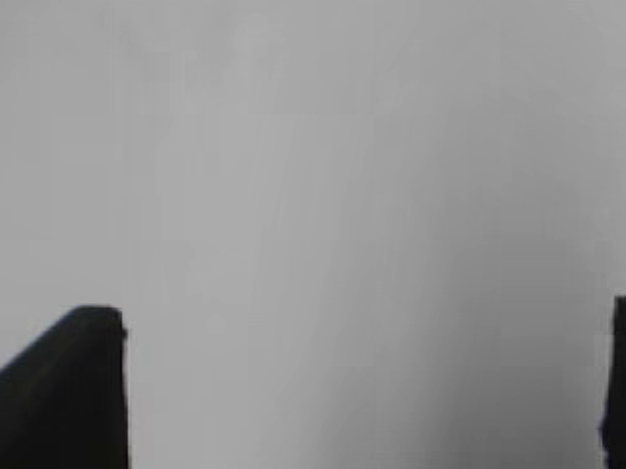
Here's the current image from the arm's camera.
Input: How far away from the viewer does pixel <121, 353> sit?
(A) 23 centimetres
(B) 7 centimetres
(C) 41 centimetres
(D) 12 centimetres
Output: D
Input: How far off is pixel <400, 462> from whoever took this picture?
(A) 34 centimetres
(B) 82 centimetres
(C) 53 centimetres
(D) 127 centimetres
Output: A
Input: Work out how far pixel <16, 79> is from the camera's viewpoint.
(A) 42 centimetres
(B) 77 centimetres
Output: A
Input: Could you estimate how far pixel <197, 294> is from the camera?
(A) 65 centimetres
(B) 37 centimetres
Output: B
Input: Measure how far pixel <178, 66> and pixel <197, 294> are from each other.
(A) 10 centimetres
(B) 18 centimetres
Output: A
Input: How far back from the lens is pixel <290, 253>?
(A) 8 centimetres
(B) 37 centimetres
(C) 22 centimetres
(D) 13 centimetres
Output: B
